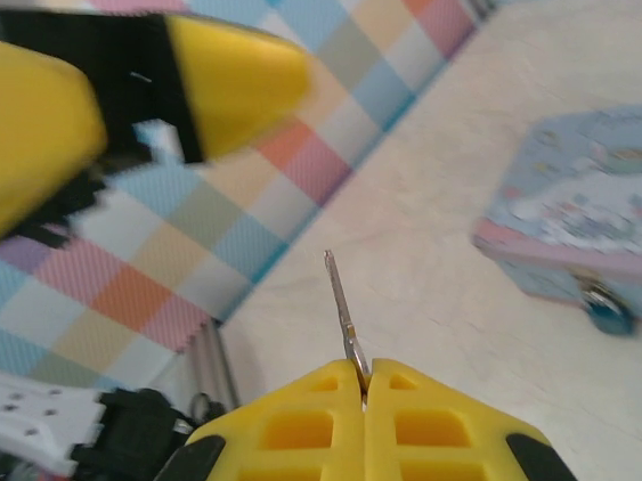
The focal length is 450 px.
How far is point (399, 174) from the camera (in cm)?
62.5
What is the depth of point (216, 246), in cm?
73.7
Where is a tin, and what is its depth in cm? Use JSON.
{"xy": [635, 193], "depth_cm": 26.4}
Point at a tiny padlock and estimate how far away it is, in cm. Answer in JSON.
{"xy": [607, 312], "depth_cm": 28.2}
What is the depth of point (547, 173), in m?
0.322
